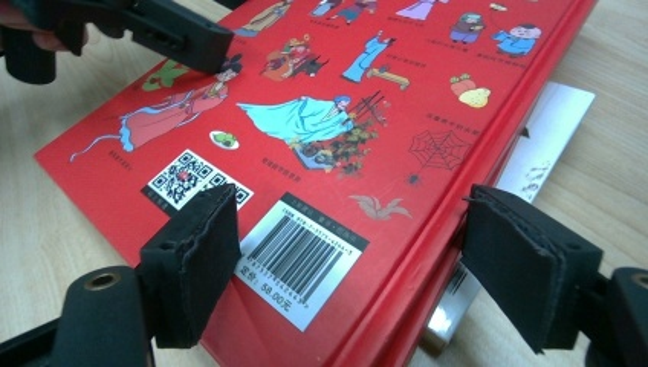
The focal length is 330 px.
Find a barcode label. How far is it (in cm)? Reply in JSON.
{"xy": [306, 256], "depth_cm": 8.9}
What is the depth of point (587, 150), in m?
0.15
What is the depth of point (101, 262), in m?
0.15
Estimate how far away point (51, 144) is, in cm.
15.9
